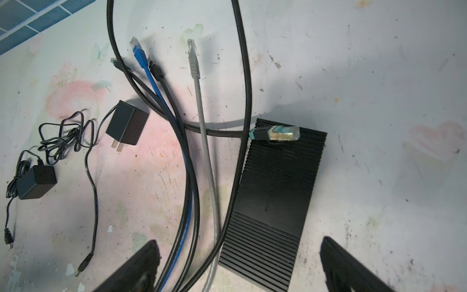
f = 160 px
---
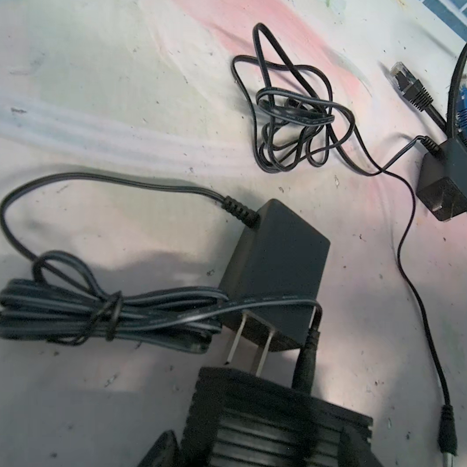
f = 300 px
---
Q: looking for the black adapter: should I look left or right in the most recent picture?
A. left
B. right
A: B
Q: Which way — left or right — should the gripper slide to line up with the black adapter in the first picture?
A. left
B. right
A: A
